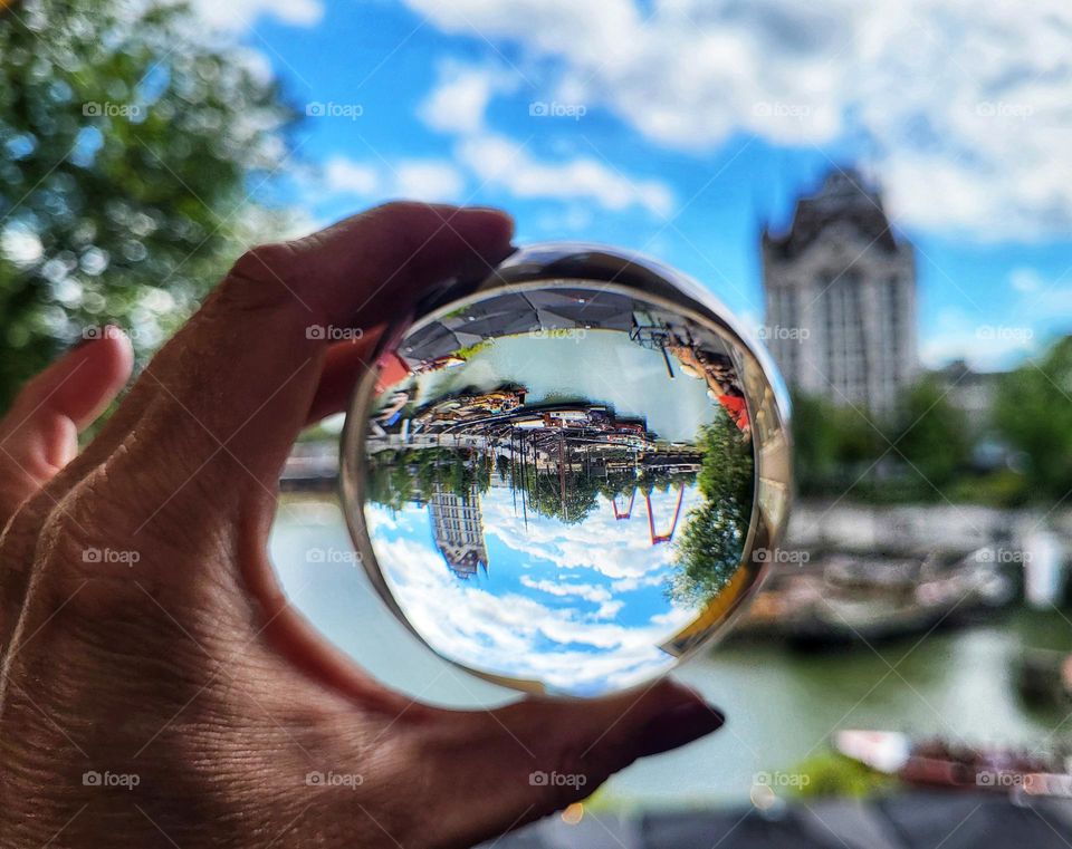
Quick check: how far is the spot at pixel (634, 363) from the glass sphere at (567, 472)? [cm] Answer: 2.2
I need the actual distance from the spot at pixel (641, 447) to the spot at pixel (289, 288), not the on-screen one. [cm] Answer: 7.5
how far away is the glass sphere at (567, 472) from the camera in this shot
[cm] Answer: 20.9
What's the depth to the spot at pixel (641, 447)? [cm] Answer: 21.0
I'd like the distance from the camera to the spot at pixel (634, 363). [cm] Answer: 21.0
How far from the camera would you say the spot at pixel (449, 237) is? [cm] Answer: 24.0
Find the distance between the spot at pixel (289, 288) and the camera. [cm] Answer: 23.2
